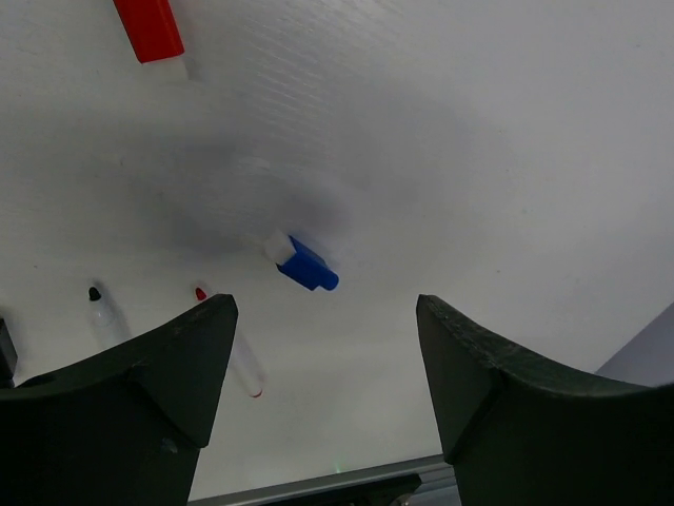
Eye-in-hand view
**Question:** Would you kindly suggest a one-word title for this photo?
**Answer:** Reaching

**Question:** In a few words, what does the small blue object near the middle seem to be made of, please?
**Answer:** Shiny plastic

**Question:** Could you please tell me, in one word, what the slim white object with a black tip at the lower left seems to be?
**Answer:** Marker

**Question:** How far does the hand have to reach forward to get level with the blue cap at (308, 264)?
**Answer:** Along the gripper's pointing direction, the blue cap at (308, 264) lies ahead of the fingertips by 2.6 cm.

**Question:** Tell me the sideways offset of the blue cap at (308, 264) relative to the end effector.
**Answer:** With respect to the gripper tips, the lateral displacement of the blue cap at (308, 264) is 0.7 cm left.

